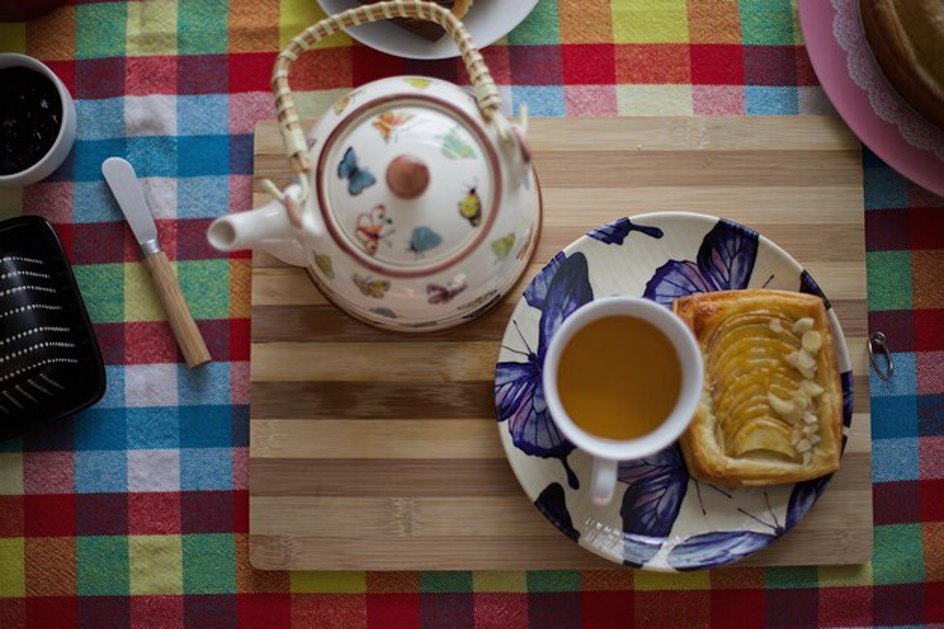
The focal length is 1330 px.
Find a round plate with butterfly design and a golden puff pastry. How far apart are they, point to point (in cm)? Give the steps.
Round plate with butterfly design: at (661, 478), depth: about 75.1 cm
Golden puff pastry: at (763, 388), depth: about 74.1 cm
Difference across the image: about 7.6 cm
Depth difference = 75.1 - 74.1 = 1.0 cm
Straight-line distance = sqrt(difference across the image^2 + depth difference^2) = sqrt(7.6^2 + 1.0^2) = 7.7 cm
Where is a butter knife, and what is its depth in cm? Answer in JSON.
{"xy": [156, 258], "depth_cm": 79.9}
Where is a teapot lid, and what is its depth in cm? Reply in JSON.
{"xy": [409, 184], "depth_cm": 61.9}
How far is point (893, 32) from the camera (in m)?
0.748
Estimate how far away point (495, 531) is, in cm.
77.1
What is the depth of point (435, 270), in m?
0.648
